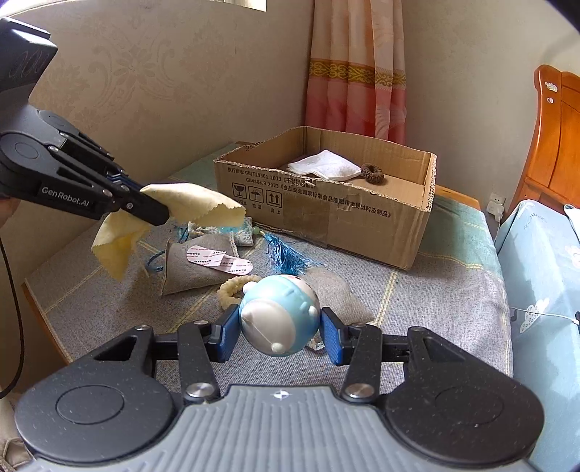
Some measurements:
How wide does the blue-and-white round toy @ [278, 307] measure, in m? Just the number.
0.04
